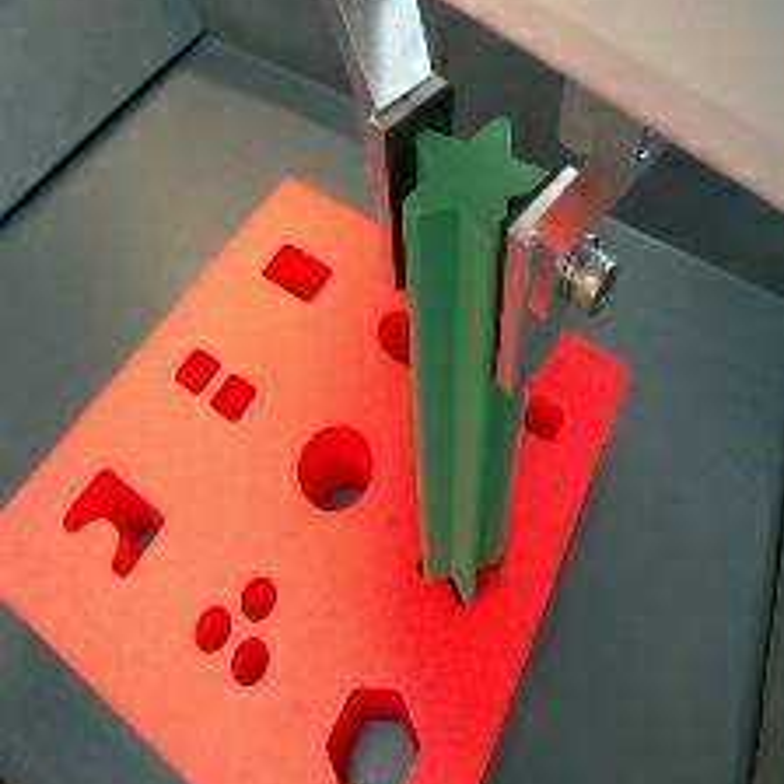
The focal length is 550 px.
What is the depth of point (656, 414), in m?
0.336
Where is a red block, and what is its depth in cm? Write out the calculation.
Position in the image: (225, 547)
Endpoints: (87, 409), (523, 656)
Size in the image = √((523 − 87)² + (656 − 409)²) = 501 px
True size ≈ 22.5 cm
Depth = focal length × true size / size in the image = 550 × 22.5 / 501 = 24.7 cm
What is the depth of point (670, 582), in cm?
29.1
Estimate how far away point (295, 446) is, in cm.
26.1
